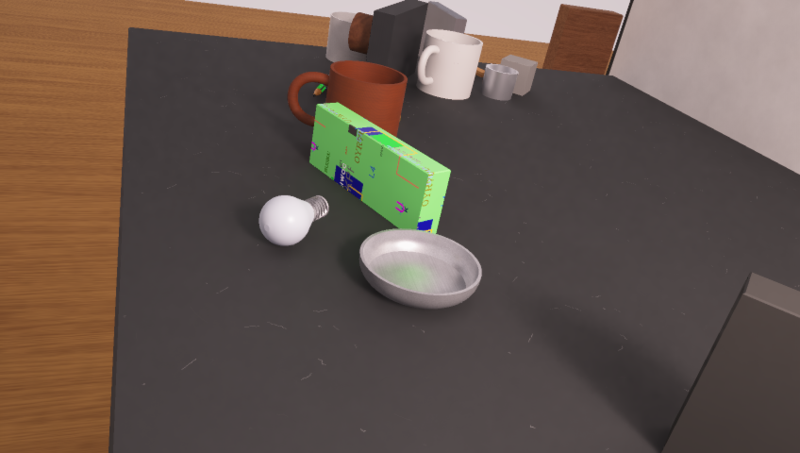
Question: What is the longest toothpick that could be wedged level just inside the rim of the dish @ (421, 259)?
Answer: 8 cm

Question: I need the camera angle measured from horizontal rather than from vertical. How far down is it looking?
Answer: 27°

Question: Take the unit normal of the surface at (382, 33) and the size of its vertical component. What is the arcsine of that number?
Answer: 0°

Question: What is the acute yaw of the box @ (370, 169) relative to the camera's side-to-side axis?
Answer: 50°

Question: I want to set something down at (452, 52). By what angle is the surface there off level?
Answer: 90°

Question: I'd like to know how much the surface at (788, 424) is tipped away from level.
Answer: 90°

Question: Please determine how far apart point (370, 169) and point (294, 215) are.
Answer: 11 cm

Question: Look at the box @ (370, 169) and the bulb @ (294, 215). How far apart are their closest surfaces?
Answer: 6 cm

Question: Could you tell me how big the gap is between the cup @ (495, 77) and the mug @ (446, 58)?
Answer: 2 cm

